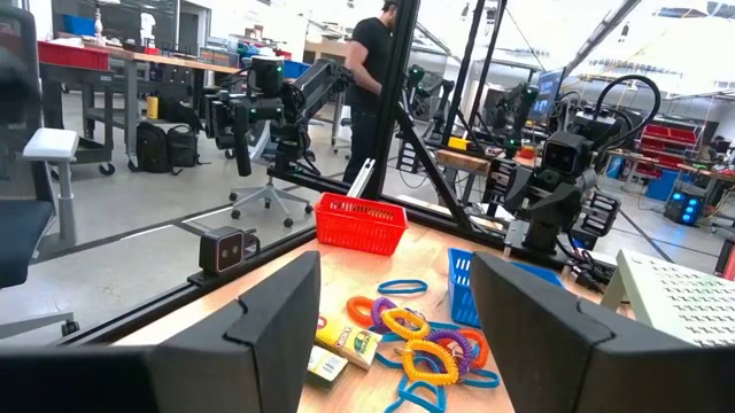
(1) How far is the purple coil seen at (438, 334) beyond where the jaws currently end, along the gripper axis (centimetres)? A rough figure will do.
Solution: ~22 centimetres.
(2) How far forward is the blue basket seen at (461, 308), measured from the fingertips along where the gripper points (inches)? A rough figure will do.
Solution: ~11 inches.
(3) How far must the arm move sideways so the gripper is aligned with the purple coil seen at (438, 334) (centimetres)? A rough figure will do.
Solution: 6 centimetres right.
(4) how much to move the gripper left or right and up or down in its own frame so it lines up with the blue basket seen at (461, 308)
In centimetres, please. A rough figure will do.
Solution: 10 centimetres right, 22 centimetres down.
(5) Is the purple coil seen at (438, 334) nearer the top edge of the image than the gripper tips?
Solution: No.
